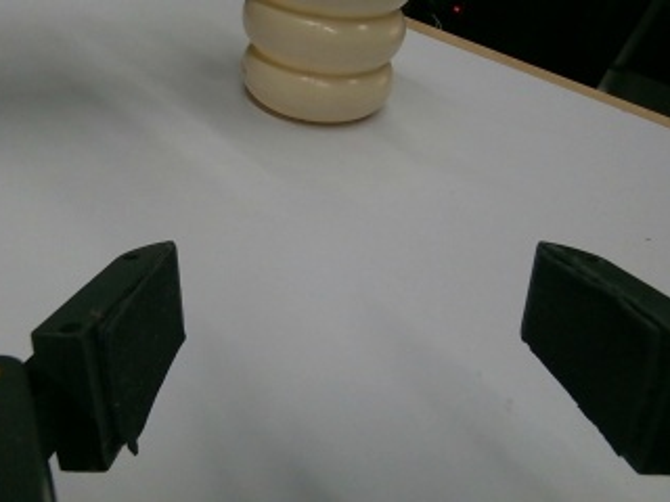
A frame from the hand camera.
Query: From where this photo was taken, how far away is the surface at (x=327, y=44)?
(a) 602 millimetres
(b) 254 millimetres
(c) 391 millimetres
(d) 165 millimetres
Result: b
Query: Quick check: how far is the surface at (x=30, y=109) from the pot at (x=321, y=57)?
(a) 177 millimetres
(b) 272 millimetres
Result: a
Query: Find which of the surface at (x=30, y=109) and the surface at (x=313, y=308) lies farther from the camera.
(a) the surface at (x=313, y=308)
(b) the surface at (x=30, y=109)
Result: b
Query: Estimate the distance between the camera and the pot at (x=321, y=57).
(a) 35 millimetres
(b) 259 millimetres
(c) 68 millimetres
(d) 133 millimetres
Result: b
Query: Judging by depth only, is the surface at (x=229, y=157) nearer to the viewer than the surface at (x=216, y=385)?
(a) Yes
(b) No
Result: b
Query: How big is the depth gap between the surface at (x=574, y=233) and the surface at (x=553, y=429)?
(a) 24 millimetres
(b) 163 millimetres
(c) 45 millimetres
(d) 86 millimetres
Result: d
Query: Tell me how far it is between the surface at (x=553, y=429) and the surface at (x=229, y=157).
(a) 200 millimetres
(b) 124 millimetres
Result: a
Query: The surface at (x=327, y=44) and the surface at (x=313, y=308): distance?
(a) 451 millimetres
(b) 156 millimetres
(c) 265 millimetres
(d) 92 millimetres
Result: b
